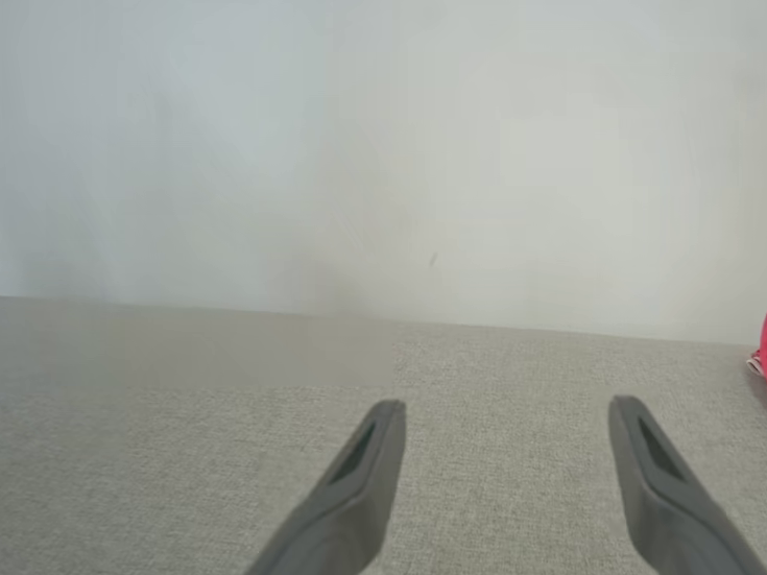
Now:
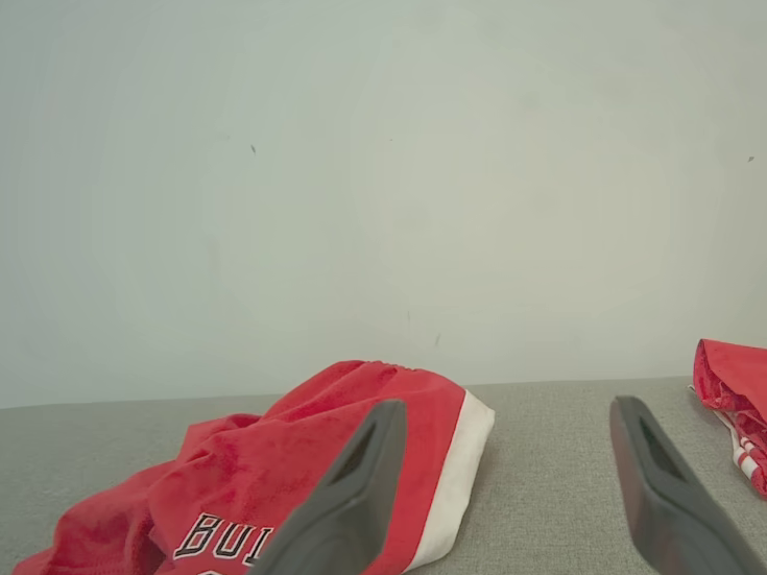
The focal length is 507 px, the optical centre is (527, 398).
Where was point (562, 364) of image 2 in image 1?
[578, 310]
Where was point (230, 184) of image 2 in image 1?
[177, 27]
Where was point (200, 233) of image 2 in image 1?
[140, 91]
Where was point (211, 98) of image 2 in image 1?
out of view
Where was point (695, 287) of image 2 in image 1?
[756, 232]
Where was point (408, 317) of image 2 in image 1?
[395, 229]
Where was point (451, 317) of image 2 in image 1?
[448, 235]
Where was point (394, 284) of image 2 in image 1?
[381, 184]
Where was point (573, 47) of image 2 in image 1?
out of view
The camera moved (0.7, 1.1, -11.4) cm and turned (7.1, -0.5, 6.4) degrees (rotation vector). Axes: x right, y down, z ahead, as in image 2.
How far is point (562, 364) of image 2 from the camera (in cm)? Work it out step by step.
Same point in image 1: (578, 310)
Lens distortion: small
With the camera's turn undone = (578, 310) rotated by (-7.1, 0.5, -6.4) degrees = (575, 368)
Disparity in x = 575 − 562 = 13 px
Pixels from centre = 575 − 527 = 48 px
Depth = (focal length × move right − pixels from centre × move ahead) ÷ disparity = (507 × 0.7 − 48 × (-11.4)) ÷ 13 = (354.9 − (-547.2)) ÷ 13 = 902.1 ÷ 13 = 69.4 cm
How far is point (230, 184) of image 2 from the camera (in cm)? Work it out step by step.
Same point in image 1: (177, 27)
Lens distortion: too large to triangulate
Estimated depth ≈ 60.6 cm
